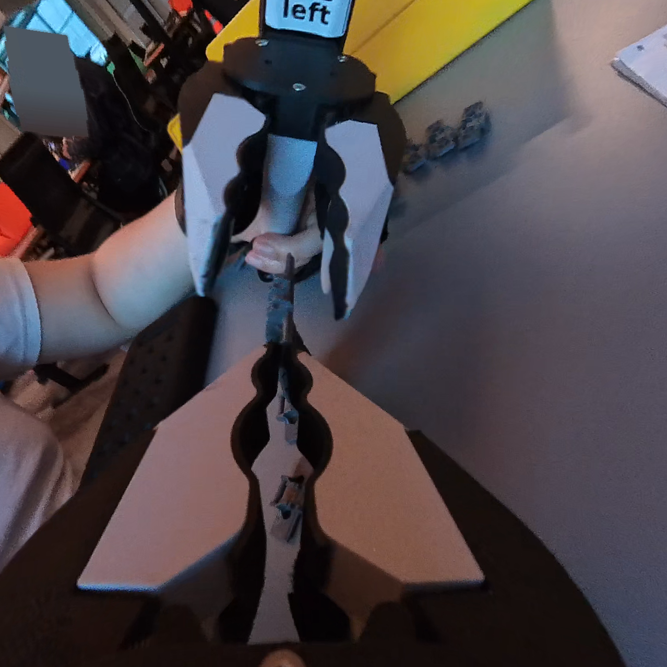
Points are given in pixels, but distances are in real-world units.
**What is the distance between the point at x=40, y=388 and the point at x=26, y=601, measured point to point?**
3501 mm

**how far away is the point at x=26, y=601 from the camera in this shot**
53 mm

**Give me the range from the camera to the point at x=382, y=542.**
68 mm

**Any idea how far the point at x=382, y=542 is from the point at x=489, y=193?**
211 mm

